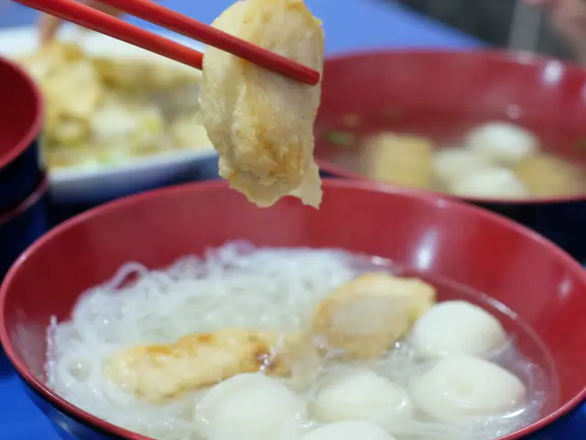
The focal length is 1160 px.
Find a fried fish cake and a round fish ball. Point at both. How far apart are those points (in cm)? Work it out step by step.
Fried fish cake: at (203, 361), depth ~ 36.3 cm
Round fish ball: at (466, 389), depth ~ 35.4 cm
Gap in the image plane ~ 8.1 cm
Depth gap = 36.3 - 35.4 = 0.9 cm
Total distance = sqrt(gap in the image plane**2 + depth gap**2) = sqrt(8.1**2 + 0.9**2) = 8.1 cm
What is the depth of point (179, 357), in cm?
36.3
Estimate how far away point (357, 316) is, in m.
0.392
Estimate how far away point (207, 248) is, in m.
0.429
